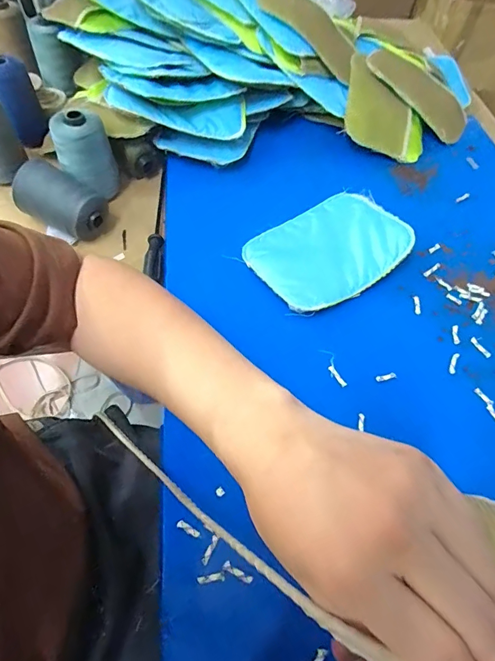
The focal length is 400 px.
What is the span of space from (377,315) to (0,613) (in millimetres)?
443

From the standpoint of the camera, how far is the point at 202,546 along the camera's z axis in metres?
0.342

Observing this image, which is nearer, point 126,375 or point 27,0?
point 126,375

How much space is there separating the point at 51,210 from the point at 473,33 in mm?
1313

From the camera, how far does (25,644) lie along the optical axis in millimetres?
294

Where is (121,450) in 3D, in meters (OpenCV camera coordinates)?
(-0.144, 0.137, 0.457)

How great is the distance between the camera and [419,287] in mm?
512

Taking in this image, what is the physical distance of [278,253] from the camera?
0.512 metres

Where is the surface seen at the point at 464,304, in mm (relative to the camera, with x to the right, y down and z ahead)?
(270, -33, 500)

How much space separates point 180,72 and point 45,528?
2.071 ft

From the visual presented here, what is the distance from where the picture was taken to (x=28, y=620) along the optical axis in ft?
0.997

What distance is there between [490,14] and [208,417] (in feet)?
4.785

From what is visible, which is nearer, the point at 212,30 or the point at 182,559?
the point at 182,559

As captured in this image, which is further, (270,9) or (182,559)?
(270,9)

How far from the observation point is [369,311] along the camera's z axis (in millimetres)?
481

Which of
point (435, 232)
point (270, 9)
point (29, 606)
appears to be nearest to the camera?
point (29, 606)

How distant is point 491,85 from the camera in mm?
1246

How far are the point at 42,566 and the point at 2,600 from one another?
39 mm

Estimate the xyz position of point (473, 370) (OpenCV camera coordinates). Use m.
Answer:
(0.252, 0.044, 0.447)

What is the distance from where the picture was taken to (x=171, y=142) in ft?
1.951

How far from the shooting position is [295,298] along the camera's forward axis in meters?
0.470

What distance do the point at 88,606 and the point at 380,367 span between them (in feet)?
1.213

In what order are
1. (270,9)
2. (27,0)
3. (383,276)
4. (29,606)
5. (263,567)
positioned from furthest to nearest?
(27,0)
(270,9)
(383,276)
(29,606)
(263,567)
